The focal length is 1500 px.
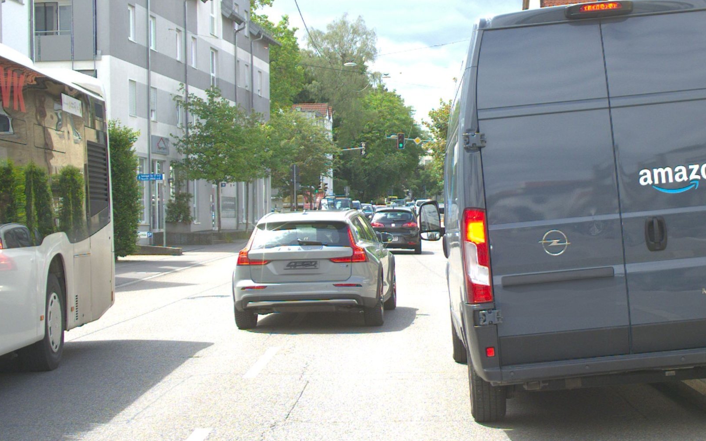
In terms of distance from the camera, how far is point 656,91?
941 centimetres

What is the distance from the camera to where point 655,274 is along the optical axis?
9346 mm

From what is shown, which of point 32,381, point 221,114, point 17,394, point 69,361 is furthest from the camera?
point 221,114

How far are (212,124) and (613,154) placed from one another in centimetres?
5406

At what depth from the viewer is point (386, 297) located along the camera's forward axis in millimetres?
18124

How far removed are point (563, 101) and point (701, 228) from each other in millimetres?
1166

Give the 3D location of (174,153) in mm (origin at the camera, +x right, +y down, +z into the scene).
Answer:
(-7353, -2736, 62051)

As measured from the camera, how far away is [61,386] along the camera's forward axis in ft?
43.0

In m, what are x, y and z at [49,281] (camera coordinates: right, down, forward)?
(-2.75, 0.55, 13.65)

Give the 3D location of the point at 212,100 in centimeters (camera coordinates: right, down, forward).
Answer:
(-588, -495, 6276)

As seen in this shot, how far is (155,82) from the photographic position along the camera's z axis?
2338 inches

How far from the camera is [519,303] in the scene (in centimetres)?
946

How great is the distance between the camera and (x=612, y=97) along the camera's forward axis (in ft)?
30.9

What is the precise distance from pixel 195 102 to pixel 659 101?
57.4 m

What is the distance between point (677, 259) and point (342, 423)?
2584 millimetres

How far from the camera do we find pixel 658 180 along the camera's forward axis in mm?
9336

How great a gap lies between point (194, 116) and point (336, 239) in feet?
154

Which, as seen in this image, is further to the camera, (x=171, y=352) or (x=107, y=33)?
(x=107, y=33)

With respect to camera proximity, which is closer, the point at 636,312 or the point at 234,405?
the point at 636,312

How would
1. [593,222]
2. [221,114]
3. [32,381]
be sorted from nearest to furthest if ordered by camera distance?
[593,222] < [32,381] < [221,114]

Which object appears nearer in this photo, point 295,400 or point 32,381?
point 295,400

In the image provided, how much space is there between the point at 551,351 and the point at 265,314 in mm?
9561

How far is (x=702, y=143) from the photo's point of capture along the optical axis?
9329mm
